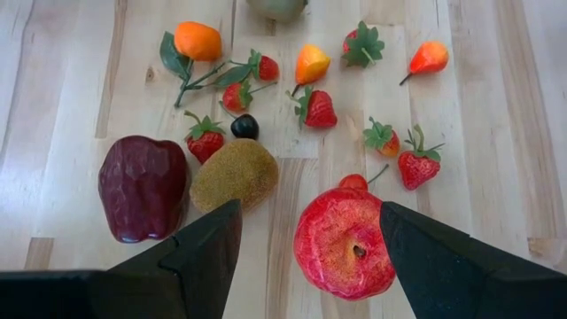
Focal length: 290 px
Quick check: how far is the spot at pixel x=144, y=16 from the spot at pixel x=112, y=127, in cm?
Roughly 12.7 cm in a straight line.
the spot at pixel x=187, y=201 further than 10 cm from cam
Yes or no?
yes
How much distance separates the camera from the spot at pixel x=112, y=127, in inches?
The spot at pixel x=112, y=127 sits about 11.0 in away.
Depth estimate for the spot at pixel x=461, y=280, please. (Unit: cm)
Depth: 6.5 cm.
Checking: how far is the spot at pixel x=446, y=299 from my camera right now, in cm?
Somewhere near 7.0 cm.
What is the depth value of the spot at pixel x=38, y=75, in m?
It's 0.296 m away.
